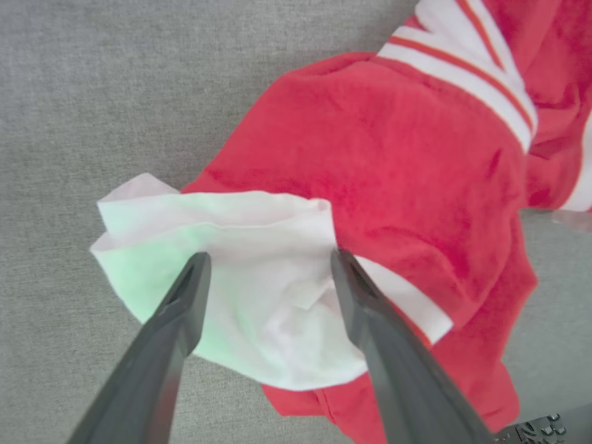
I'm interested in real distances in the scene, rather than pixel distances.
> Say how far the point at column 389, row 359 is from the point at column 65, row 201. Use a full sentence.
The actual distance between the point at column 389, row 359 and the point at column 65, row 201 is close to 15.1 cm.
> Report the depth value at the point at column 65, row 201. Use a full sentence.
The point at column 65, row 201 sits 13.4 cm from the camera.
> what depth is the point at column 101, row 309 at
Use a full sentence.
The point at column 101, row 309 is at a depth of 14.7 cm.
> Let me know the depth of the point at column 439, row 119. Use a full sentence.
The point at column 439, row 119 appears at a camera distance of 11.9 cm.
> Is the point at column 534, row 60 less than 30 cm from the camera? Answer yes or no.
yes
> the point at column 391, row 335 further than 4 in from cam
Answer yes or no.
no
